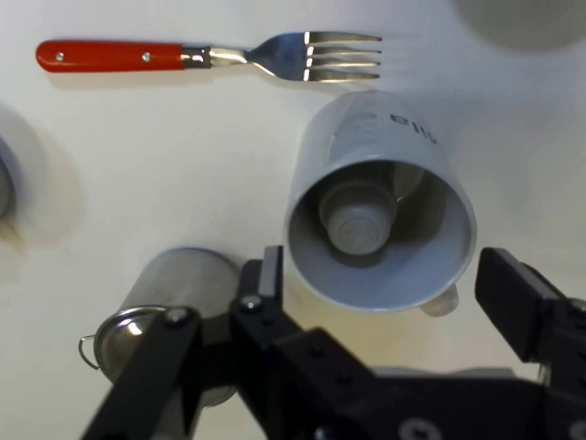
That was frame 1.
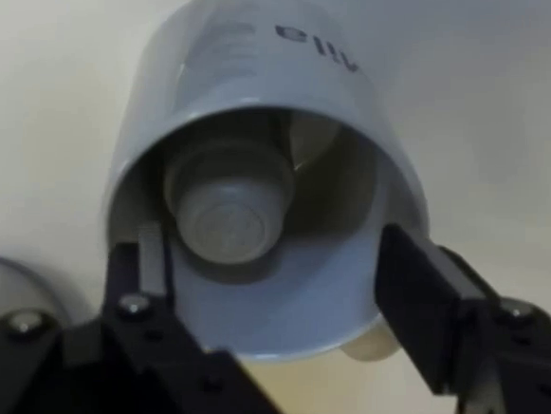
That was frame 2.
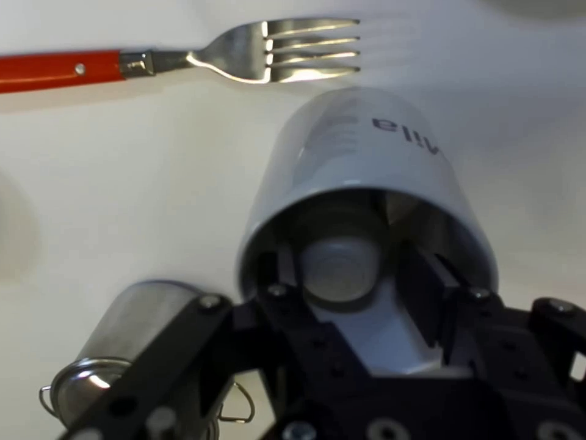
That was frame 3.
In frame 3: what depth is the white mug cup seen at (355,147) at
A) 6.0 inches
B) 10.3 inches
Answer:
A
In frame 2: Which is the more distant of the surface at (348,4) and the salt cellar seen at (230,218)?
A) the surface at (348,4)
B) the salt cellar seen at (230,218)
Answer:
A
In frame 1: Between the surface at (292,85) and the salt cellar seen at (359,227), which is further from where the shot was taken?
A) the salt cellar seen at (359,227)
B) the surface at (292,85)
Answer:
B
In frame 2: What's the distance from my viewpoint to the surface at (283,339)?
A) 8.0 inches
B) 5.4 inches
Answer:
A
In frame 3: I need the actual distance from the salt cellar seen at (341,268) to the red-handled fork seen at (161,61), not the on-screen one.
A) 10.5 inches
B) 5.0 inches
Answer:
B
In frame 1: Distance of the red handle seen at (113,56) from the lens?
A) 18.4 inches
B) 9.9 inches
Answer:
B
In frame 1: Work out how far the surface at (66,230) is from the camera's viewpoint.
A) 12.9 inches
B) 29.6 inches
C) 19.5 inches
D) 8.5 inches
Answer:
A
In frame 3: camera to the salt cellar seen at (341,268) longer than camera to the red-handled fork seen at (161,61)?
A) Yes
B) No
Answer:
B
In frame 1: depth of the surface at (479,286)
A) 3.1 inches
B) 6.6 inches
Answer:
B
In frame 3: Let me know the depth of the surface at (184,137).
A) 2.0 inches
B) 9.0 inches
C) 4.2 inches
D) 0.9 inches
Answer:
B
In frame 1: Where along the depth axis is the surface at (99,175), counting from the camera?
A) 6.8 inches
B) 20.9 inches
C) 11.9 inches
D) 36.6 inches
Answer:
C
